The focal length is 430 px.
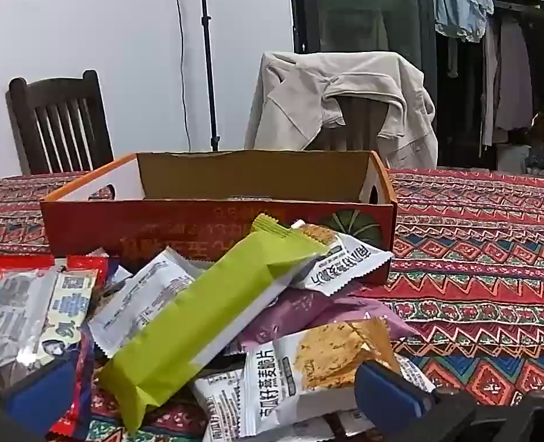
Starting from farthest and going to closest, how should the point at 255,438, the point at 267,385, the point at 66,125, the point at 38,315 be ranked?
the point at 66,125 → the point at 38,315 → the point at 267,385 → the point at 255,438

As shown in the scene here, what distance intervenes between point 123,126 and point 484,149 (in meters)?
2.76

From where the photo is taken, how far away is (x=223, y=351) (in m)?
0.23

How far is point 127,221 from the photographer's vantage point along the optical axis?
0.36 meters

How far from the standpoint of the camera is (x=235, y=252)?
9.89 inches

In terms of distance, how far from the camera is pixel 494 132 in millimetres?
3050

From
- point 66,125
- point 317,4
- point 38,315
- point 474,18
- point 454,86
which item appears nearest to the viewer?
point 38,315

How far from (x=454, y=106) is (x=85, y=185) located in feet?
10.34

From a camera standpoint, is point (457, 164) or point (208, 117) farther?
point (457, 164)

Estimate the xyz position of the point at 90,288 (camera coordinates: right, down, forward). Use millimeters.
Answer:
(-118, 43, 261)

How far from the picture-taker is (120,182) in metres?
0.53

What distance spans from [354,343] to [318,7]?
6.776 feet

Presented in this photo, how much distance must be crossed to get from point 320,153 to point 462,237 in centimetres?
20.5

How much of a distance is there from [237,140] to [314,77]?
813 millimetres

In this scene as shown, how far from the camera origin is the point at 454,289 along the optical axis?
33.6cm

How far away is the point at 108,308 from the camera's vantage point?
0.28 meters

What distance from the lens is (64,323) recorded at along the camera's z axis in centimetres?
22.6

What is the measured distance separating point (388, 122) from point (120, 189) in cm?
88.9

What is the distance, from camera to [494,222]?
1.609 feet

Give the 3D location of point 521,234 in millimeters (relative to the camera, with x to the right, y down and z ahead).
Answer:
(297, 9, 447)

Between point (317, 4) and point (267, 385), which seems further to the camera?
point (317, 4)

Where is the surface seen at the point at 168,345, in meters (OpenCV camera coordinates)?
(-0.053, 0.065, 0.213)

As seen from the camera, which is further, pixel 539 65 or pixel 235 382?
pixel 539 65
